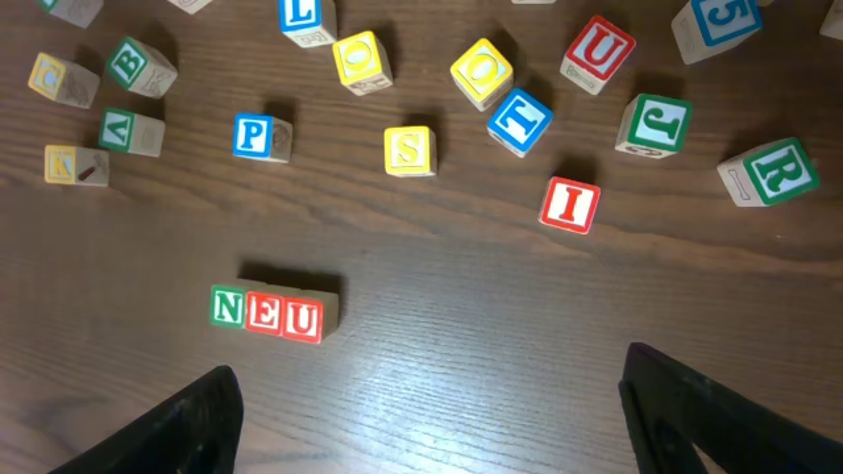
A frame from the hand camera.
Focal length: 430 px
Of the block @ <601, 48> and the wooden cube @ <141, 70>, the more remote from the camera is the wooden cube.
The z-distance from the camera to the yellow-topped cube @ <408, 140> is 11 in.
